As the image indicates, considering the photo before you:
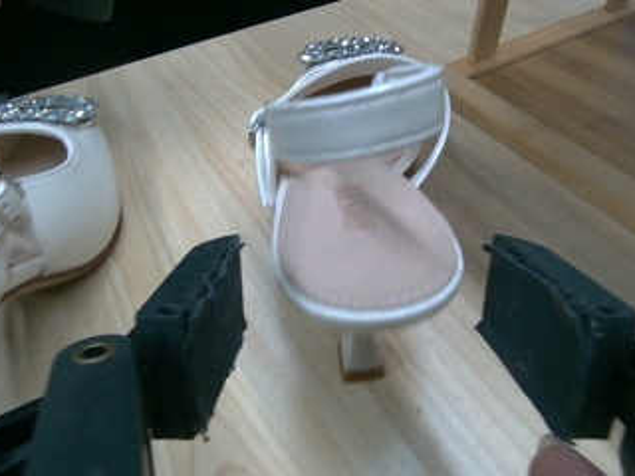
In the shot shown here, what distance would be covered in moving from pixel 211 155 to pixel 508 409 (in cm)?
19.6

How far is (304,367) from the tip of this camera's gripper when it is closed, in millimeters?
64

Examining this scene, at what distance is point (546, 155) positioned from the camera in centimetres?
21.5

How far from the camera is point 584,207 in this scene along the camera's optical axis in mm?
200

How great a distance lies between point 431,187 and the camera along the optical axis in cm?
21.8

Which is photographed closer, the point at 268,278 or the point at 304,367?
the point at 304,367

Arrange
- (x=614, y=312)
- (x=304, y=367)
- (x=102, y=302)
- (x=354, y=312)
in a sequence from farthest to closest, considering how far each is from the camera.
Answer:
(x=102, y=302), (x=304, y=367), (x=354, y=312), (x=614, y=312)

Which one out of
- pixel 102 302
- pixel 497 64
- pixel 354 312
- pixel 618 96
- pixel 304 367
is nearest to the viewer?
pixel 354 312

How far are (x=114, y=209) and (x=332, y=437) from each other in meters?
0.143

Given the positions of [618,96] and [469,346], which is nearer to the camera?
[469,346]

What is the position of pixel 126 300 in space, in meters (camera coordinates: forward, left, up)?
(0.187, 0.082, -0.027)

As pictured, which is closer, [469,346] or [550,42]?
[469,346]

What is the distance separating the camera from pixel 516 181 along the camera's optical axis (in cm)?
21.5

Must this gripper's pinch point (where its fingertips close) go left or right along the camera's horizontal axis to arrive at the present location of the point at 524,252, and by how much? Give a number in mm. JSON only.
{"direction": "right", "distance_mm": 30}

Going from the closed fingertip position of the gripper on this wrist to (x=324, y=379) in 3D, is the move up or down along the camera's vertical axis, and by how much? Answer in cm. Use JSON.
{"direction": "down", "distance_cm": 4.3}

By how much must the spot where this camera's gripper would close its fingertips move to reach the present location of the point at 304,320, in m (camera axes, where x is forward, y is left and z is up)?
(0.061, 0.017, -0.024)

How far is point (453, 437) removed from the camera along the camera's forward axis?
5.47 inches

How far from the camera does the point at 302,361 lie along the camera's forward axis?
16.1 centimetres

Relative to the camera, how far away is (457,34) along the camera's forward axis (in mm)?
323

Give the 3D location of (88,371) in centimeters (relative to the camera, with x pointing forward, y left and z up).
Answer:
(6.0, 3.2, -1.9)

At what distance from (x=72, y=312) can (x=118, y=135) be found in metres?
0.130

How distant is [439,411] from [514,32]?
0.295m

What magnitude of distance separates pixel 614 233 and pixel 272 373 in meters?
0.161

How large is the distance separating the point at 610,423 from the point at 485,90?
22.7 centimetres

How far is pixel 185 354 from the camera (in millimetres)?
68

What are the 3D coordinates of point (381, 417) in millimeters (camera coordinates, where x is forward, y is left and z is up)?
(145, -22, -61)

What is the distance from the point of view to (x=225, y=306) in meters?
0.085
